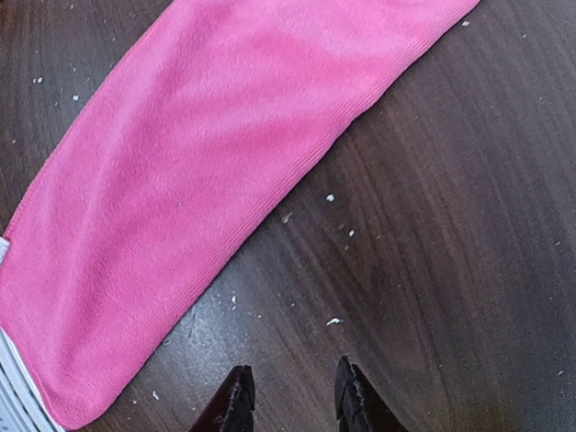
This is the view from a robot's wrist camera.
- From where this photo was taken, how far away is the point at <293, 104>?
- 15.8 centimetres
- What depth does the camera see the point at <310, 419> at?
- 16.3 centimetres
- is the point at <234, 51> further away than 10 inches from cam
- no
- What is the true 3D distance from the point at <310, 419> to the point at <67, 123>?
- 24.9 centimetres
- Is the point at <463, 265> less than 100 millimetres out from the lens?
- no
